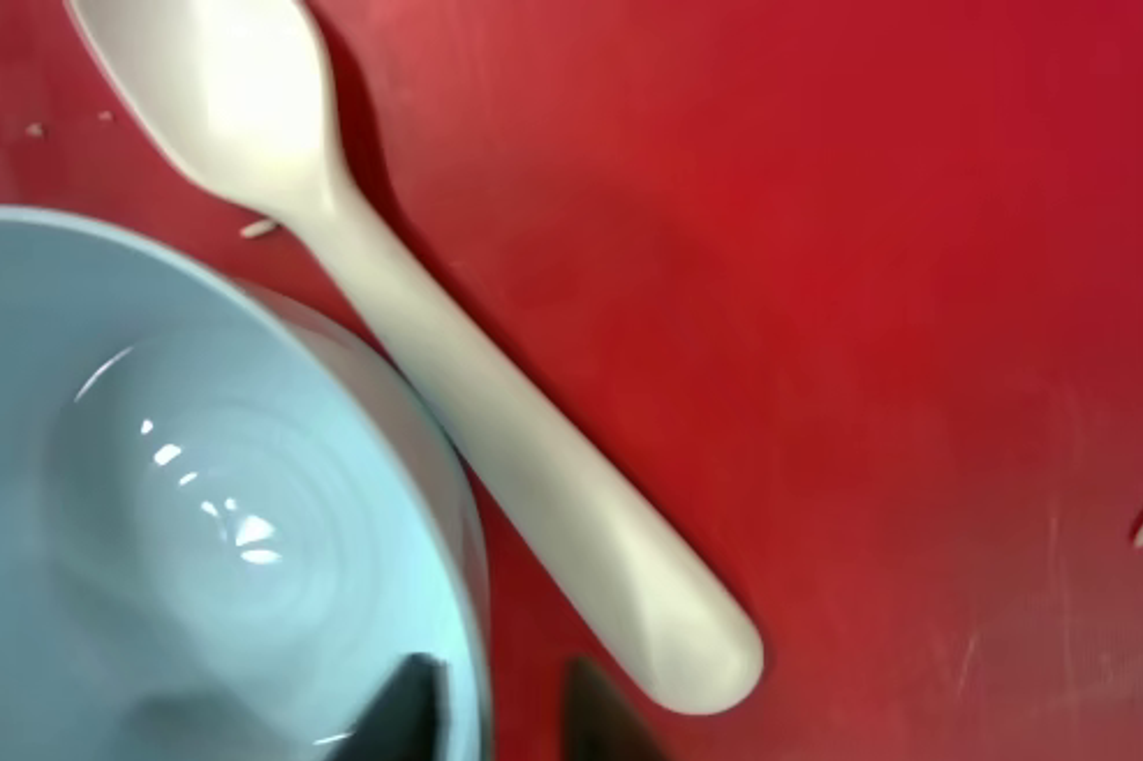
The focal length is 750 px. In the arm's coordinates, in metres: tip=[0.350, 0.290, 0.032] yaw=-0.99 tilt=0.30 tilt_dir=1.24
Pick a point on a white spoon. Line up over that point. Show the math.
White spoon: pixel (214, 61)
Going straight down, the gripper lands at: (536, 573)
Gap right in the image ≈ -0.051 m
Gap up in the image ≈ 0.084 m
Image right, in the arm's axes = (cos(yaw), sin(yaw)) = (cos(-0.99), sin(-0.99)) = (0.549, -0.836)
Image up, in the arm's axes = (-sin(yaw), cos(yaw)) = (0.836, 0.549)
Move = gap right · image right + gap up · image up = -0.051 · (0.549, -0.836) + 0.084 · (0.836, 0.549) = (0.042, 0.089) m
New position = tip + move = (0.350, 0.290) + (0.042, 0.089) = (0.392, 0.379) m
Length of the move = √(0.042² + 0.089²) = 0.098 m
Lined up to begin with (within 0.02 m)? 0.098 ≥ 0.02, so no
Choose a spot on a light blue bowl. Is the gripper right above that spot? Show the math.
Light blue bowl: pixel (121, 521)
Going straight down, the gripper lands at: (536, 573)
Gap right in the image ≈ -0.078 m
Gap up in the image ≈ 0.005 m
Image right, in the arm's axes = (cos(yaw), sin(yaw)) = (cos(-0.99), sin(-0.99)) = (0.549, -0.836)
Image up, in the arm's axes = (-sin(yaw), cos(yaw)) = (0.836, 0.549)
Move = gap right · image right + gap up · image up = -0.078 · (0.549, -0.836) + 0.005 · (0.836, 0.549) = (-0.039, 0.068) m
New position = tip + move = (0.350, 0.290) + (-0.039, 0.068) = (0.311, 0.358) m
Length of the move = √((-0.039)² + 0.068²) = 0.078 m
Lined up (within 0.02 m)? 0.078 ≥ 0.02, so no
